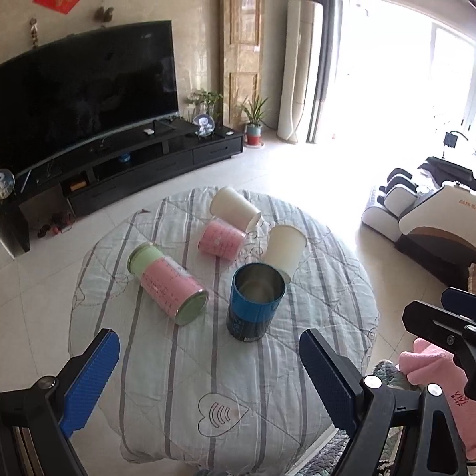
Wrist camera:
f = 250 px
From the large TV at x=77, y=116 to the striped cloth at x=173, y=372 it is 1750 millimetres.
The camera is separated from the large TV by 1312 millimetres.
A grasp on the small pink cup requires a jaw opening of about 71 millimetres.
